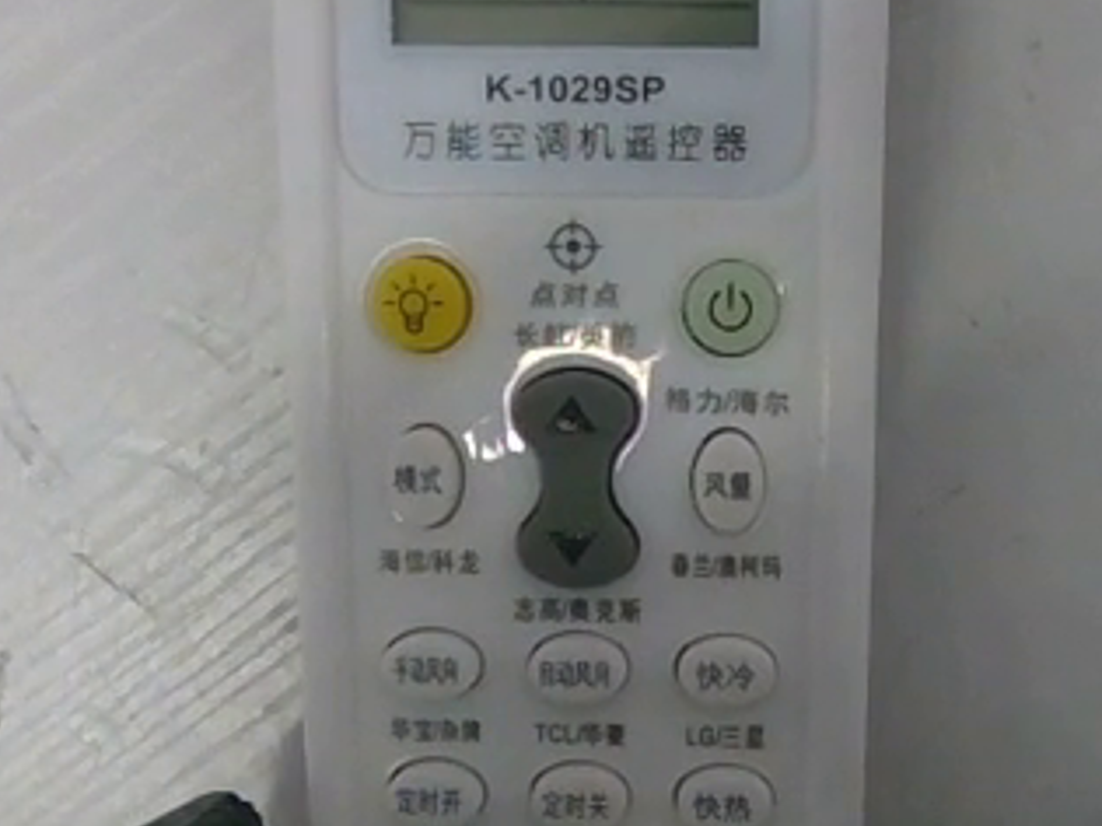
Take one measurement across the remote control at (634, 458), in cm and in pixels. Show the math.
Actual size ≈ 4.7 cm
Edge pixels: (302, 458), (869, 458)
Size in pixels = 869 - 302 = 567 px
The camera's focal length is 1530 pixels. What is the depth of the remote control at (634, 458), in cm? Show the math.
Depth = focal length × actual size / size in pixels = 1530 × 4.7 / 567 = 12.7 cm
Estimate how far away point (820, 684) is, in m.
0.130
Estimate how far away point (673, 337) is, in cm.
12.4
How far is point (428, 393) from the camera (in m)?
0.125
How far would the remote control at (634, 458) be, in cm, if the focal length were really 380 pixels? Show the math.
Depth = focal length × actual size / size in pixels = 380 × 4.7 / 567 = 3.1 cm
